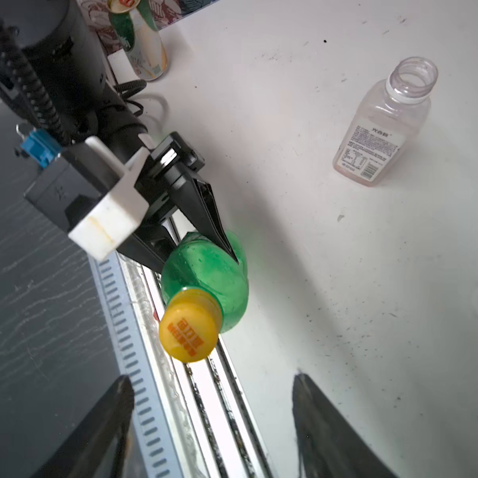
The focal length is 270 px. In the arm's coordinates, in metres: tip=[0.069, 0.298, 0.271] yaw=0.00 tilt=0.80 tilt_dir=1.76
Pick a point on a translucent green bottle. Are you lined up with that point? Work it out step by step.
Translucent green bottle: at (205, 278)
Where the gripper would land if lowered vertically: (252, 346)
Offset right in the image: about -0.018 m
Offset up in the image: about 0.047 m
Image right, in the arm's axes = (cos(yaw), sin(yaw)) = (cos(0.00), sin(0.00)) = (1.000, 0.000)
Image up, in the arm's axes = (-sin(yaw), cos(yaw)) = (0.000, 1.000)
Move = offset right * image right + offset up * image up = -0.018 * (1.000, 0.000) + 0.047 * (0.000, 1.000) = (-0.018, 0.047) m
New position = tip + move = (0.069, 0.298) + (-0.018, 0.047) = (0.051, 0.345) m
Distance to move = sqrt((-0.018)^2 + 0.047^2) = 0.050 m
Lined up (within 0.02 m)? 0.050 >= 0.02, so no
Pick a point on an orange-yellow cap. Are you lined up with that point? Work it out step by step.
Orange-yellow cap: at (189, 331)
Where the gripper would land if lowered vertically: (252, 346)
Offset right in the image: about -0.017 m
Offset up in the image: about 0.018 m
Image right, in the arm's axes = (cos(yaw), sin(yaw)) = (cos(0.00), sin(0.00)) = (1.000, 0.000)
Image up, in the arm's axes = (-sin(yaw), cos(yaw)) = (0.000, 1.000)
Move = offset right * image right + offset up * image up = -0.017 * (1.000, 0.000) + 0.018 * (0.000, 1.000) = (-0.017, 0.018) m
New position = tip + move = (0.069, 0.298) + (-0.017, 0.018) = (0.052, 0.316) m
Distance to move = sqrt((-0.017)^2 + 0.018^2) = 0.025 m
Lined up (within 0.02 m)? 0.025 >= 0.02, so no
